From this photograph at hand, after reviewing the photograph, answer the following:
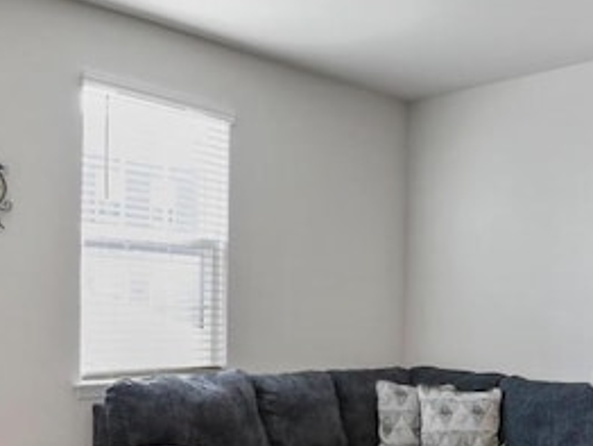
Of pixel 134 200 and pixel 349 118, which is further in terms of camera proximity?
pixel 349 118

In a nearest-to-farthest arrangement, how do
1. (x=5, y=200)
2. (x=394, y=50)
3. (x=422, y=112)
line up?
(x=5, y=200)
(x=394, y=50)
(x=422, y=112)

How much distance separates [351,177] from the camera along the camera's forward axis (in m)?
5.33

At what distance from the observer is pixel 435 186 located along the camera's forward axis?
5.50 meters

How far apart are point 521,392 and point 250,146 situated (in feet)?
6.63

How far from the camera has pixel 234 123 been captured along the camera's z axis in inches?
185

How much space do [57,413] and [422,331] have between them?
2.55 m

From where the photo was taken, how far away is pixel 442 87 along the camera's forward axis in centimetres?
538

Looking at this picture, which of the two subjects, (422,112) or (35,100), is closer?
(35,100)

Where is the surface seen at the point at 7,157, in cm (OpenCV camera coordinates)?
(-127, -28, 379)

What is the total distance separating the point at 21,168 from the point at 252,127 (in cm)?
141

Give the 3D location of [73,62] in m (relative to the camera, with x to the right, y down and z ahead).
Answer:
(-1.03, -0.73, 4.05)

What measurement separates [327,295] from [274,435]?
117 centimetres

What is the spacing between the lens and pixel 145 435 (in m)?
3.74

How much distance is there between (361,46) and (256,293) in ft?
4.73

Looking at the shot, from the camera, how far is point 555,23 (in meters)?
4.20

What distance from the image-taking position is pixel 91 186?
13.4 feet

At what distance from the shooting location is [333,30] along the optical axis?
4.40 metres

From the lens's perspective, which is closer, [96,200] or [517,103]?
[96,200]

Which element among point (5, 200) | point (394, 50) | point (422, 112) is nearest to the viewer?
point (5, 200)

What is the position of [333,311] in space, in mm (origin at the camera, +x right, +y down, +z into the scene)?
(230, 550, 5131)

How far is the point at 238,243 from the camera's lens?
4.67 m

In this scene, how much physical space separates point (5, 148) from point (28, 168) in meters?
0.13
